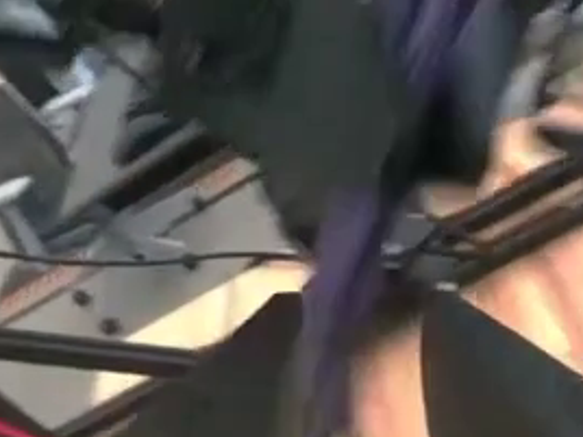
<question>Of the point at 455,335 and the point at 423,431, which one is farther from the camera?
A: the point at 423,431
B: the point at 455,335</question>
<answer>A</answer>
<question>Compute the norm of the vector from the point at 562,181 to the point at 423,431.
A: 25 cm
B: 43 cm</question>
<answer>A</answer>
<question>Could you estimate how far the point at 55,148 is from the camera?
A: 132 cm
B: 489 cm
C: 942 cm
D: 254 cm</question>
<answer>D</answer>
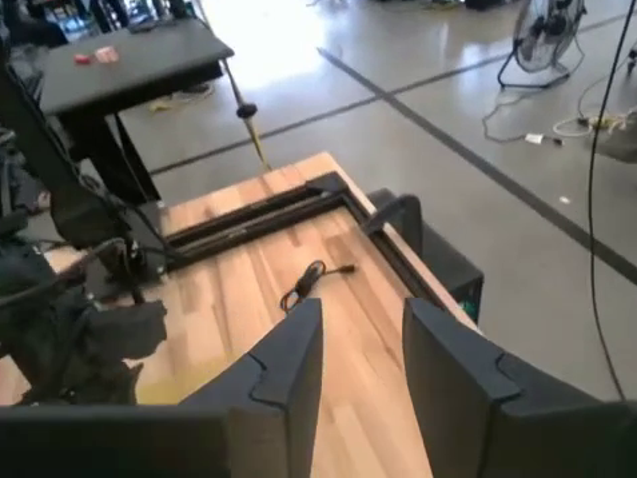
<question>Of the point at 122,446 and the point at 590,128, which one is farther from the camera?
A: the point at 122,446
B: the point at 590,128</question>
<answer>B</answer>
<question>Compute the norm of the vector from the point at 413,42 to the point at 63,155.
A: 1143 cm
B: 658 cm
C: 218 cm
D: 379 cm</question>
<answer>D</answer>
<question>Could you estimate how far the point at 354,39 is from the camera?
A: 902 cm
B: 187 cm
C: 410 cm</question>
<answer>C</answer>
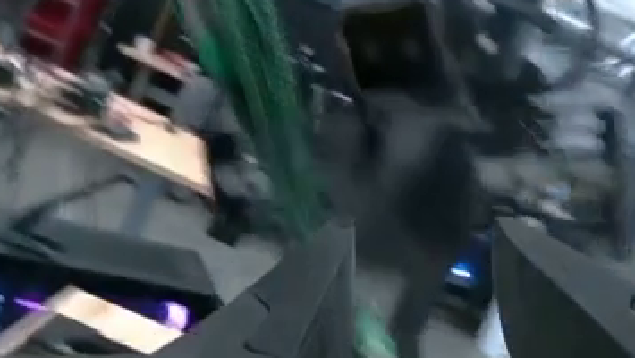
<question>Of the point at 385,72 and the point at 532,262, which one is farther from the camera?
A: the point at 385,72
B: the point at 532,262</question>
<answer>A</answer>
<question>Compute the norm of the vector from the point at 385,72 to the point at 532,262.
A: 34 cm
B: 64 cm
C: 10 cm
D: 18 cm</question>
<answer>D</answer>
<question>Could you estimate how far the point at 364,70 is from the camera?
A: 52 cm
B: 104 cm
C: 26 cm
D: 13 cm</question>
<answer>C</answer>
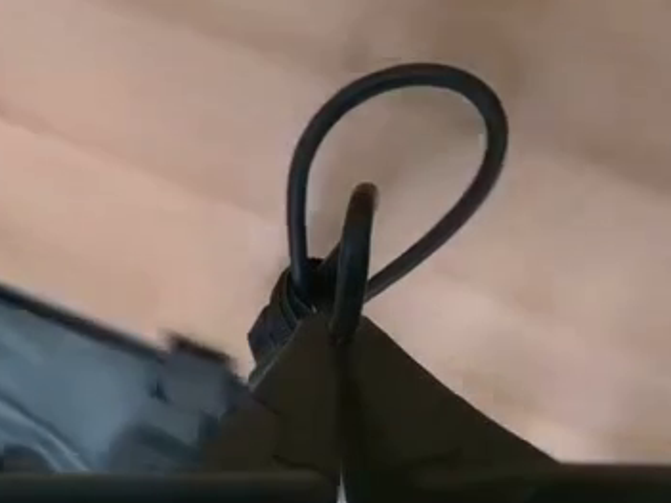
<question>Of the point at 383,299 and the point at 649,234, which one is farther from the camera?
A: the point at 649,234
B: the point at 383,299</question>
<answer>B</answer>
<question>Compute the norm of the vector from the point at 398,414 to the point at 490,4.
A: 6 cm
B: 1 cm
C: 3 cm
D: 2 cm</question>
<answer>A</answer>
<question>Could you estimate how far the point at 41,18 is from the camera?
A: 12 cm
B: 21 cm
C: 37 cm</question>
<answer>A</answer>
